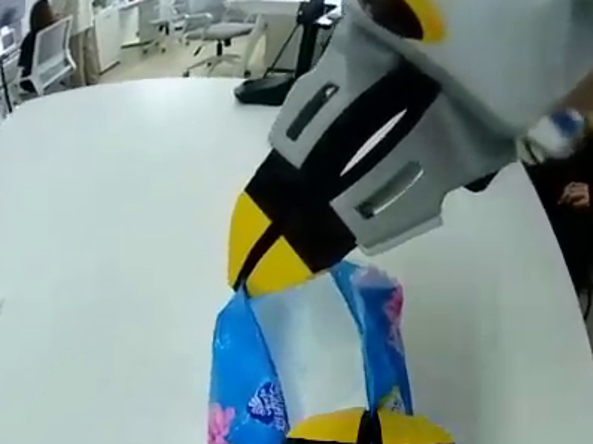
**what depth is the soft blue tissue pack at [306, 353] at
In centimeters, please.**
19 cm.

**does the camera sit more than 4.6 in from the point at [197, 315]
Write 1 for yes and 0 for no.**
1

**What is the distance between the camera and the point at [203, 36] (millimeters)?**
Around 2049 mm.

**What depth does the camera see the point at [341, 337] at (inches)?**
The camera is 8 in from the point at [341, 337].

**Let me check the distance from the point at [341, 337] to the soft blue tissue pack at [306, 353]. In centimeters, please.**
It's about 3 cm.

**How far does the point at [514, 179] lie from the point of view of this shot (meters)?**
0.35 m or so.

